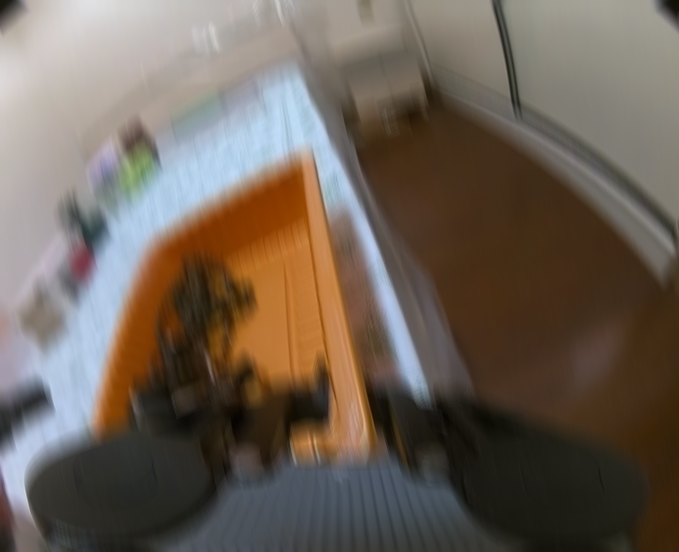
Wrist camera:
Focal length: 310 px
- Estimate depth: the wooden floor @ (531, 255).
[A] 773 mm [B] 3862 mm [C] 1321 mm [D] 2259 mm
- [A] 773 mm
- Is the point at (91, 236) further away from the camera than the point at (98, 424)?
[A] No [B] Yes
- [B] Yes
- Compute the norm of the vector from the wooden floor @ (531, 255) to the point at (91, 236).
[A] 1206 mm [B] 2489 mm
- [A] 1206 mm
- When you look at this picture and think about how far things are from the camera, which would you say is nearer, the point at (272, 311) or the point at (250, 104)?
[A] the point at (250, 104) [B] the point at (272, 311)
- [B] the point at (272, 311)
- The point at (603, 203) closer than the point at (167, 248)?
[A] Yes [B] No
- [B] No
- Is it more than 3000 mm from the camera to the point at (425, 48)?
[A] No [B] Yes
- [A] No
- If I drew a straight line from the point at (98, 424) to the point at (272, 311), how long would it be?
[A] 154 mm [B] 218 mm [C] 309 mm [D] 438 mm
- [A] 154 mm
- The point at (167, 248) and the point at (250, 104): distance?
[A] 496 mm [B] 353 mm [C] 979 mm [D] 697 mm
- [D] 697 mm
